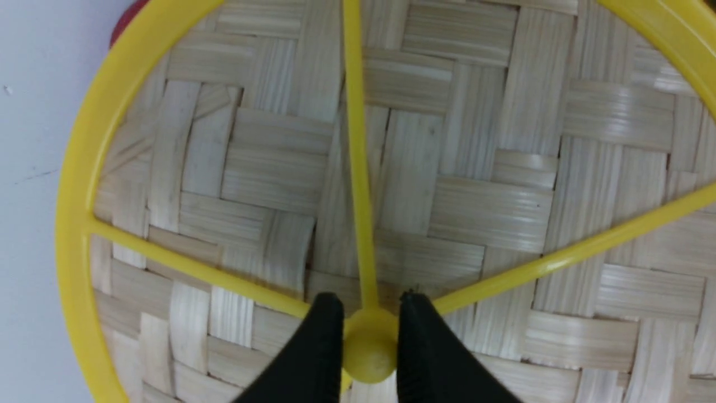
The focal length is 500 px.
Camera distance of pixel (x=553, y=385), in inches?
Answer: 5.2 in
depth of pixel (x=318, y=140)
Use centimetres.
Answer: 13.5 cm
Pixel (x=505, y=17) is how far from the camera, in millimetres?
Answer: 126 mm
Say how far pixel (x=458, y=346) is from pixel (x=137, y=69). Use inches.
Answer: 4.5 in
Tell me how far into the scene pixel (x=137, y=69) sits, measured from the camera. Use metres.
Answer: 0.141 m
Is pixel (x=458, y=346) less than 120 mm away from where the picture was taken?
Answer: Yes
